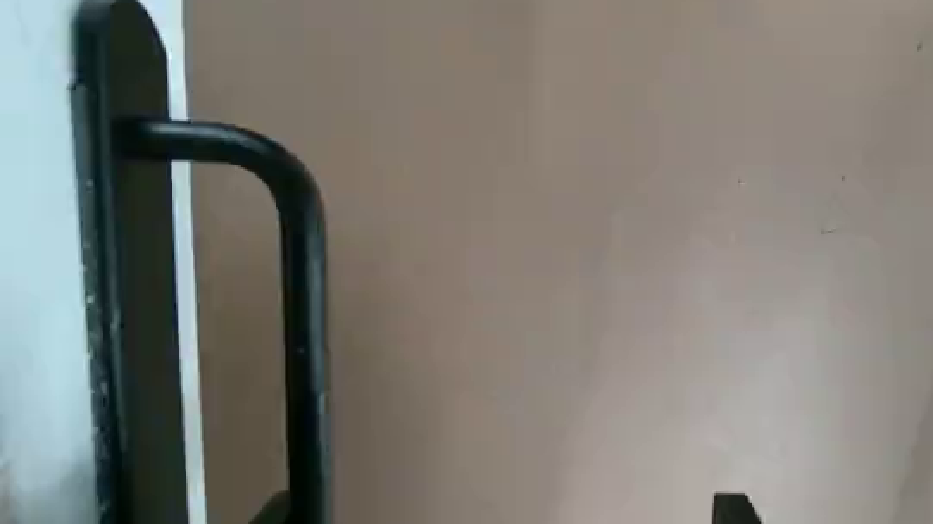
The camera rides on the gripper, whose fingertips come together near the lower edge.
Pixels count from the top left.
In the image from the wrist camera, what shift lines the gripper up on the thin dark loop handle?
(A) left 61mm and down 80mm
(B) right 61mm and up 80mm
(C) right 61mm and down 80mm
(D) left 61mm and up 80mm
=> (D)
